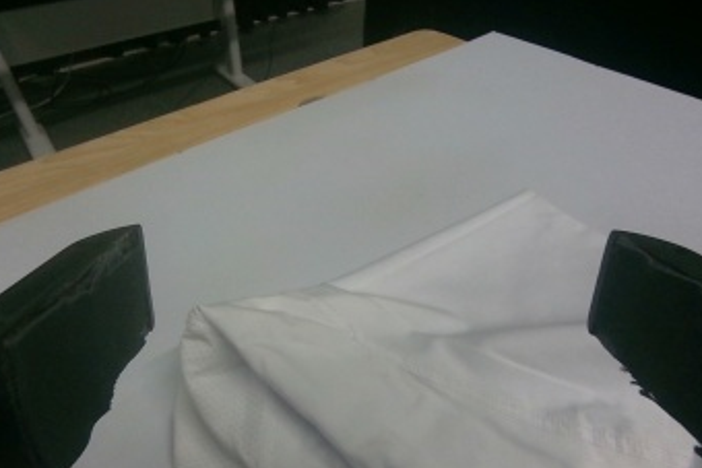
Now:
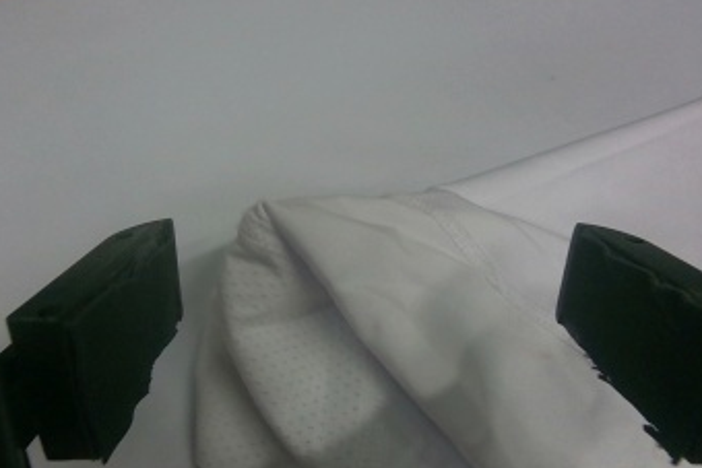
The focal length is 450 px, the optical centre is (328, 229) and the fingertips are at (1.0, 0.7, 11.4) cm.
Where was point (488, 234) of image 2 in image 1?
[349, 307]
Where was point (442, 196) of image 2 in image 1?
[322, 289]
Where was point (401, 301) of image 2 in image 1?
[283, 351]
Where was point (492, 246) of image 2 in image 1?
[352, 314]
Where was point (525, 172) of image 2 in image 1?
[386, 263]
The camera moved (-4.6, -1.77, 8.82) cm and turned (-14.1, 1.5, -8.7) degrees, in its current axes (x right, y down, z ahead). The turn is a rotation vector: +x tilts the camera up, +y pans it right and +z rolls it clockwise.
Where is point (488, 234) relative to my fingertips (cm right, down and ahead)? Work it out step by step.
Match in image 1: (349, 307)
Lens distortion: small
Corrected for the turn = (349, 307) rotated by (14.1, -1.5, 8.7) degrees = (333, 197)
Disparity in x = 333 - 488 = -155 px
Pixels from centre = 333 - 328 = 5 px
Depth = (focal length · move right - pixels from centre · move ahead) / disparity = (450 · (-4.6) - 5 · 8.82) / (-155) = (-2070 - 44.1) / (-155) = -2114.1 / (-155) = 13.6 cm
Right of the camera = (x - centre x) · depth / focal length = (488 - 328) · 13.6 / 450 = 4.8 cm
Down from the camera = (y - centre y) · depth / focal length = (234 - 229) · 13.6 / 450 = 0.2 cm
Offset = (right, down, depth) - fingertips = (4.8, 0.2, 13.6) - (1.0, 0.7, 11.4) = (3.8, -0.5, 2.2) cm
Would the fingertips close on that exact spot? no
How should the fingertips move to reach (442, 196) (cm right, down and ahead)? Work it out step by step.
Match in image 1: (322, 289)
Lens distortion: small
Corrected for the turn = (322, 289) rotated by (14.1, -1.5, 8.7) degrees = (310, 176)
Disparity in x = 310 - 442 = -132 px
Pixels from centre = 310 - 328 = -18 px
Depth = (focal length · move right - pixels from centre · move ahead) / disparity = (450 · (-4.6) - (-18) · 8.82) / (-132) = (-2070 - (-158.76)) / (-132) = -1911.24 / (-132) = 14.5 cm
Right of the camera = (x - centre x) · depth / focal length = (442 - 328) · 14.5 / 450 = 3.7 cm
Down from the camera = (y - centre y) · depth / focal length = (196 - 229) · 14.5 / 450 = -1.1 cm
Offset = (right, down, depth) - fingertips = (3.7, -1.1, 14.5) - (1.0, 0.7, 11.4) = (2.7, -1.8, 3.1) cm
Would the fingertips close on that exact spot? no
